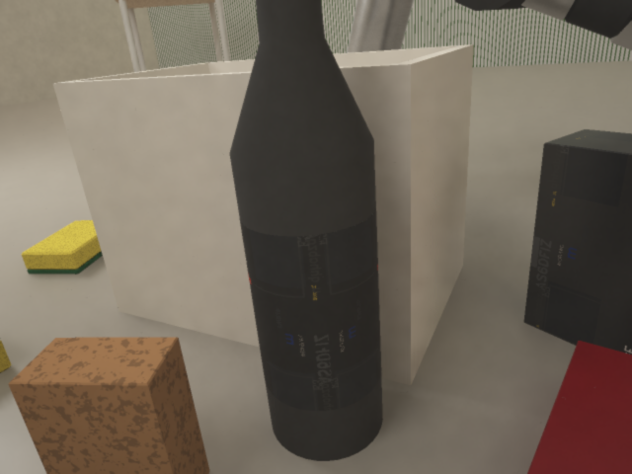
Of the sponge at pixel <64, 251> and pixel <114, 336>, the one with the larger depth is the sponge at pixel <64, 251>.
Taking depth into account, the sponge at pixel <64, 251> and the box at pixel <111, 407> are 39 cm apart.
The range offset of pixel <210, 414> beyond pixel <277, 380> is 6 cm.
